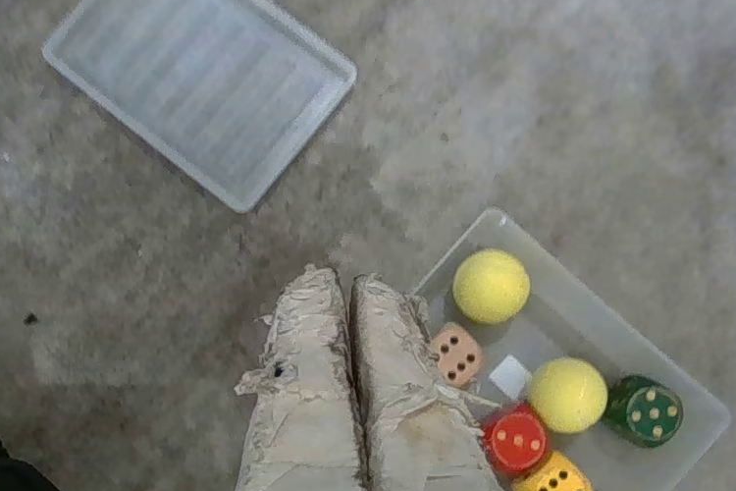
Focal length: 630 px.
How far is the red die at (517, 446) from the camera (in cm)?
52.2
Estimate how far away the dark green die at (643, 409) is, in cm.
52.3
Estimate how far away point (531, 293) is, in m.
0.58
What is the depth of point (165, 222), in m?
0.61
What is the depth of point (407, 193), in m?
0.60
